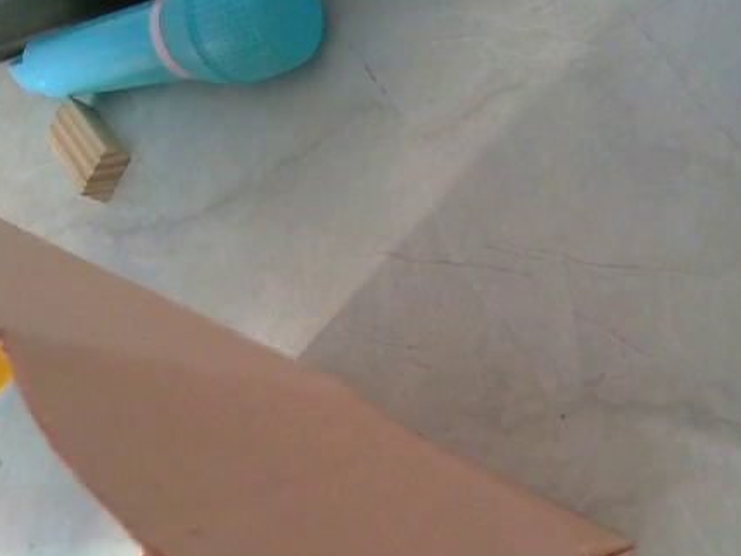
How wide must the gripper open to fit around the small tan block? Give it in cm.
3.0 centimetres
what depth is the small tan block at
Give it in cm.
34.7 centimetres
